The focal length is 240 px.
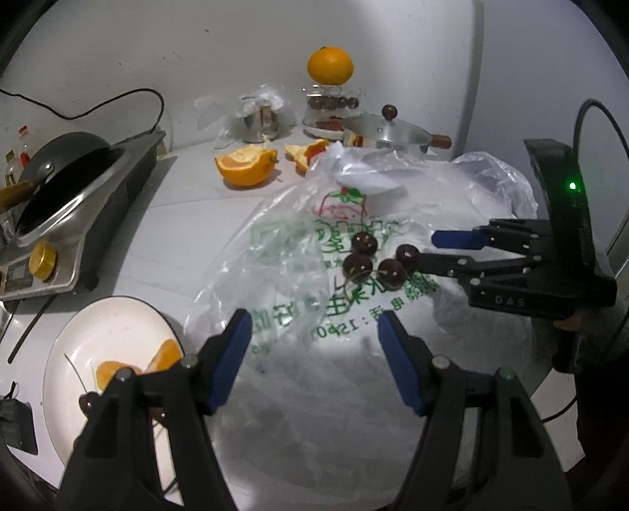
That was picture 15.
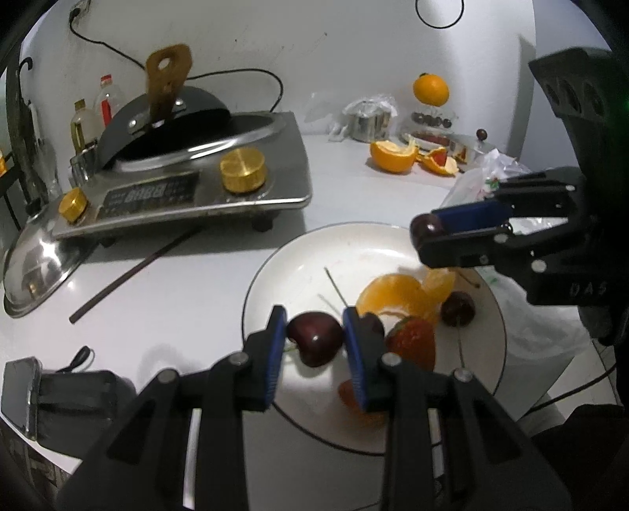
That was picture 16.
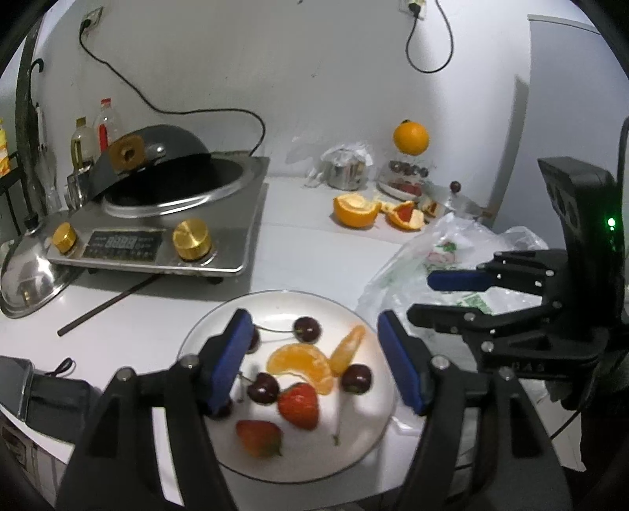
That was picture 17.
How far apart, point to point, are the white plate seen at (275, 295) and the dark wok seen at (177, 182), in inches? 9.6 in.
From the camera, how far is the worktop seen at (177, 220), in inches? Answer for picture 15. 11.6 in.
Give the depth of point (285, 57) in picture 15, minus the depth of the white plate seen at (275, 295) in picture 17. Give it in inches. 7.5 in.
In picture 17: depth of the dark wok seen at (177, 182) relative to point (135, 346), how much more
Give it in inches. 5.0 in.
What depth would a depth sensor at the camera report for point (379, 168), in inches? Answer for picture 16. 16.5 in.
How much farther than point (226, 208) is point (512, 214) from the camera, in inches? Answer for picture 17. 10.6 in.
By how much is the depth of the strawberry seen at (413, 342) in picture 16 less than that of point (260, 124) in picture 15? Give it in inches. 13.0 in.
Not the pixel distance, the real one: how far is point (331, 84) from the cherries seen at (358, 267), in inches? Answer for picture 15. 16.1 in.
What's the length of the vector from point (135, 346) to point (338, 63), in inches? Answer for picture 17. 28.9 in.
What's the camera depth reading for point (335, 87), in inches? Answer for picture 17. 21.2 in.
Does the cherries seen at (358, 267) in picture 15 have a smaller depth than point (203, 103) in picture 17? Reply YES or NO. YES.
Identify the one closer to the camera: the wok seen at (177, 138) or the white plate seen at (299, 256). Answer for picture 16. The white plate.
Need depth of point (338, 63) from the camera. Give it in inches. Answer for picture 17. 19.6 in.
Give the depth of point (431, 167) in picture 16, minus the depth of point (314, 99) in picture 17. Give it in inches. -5.5 in.
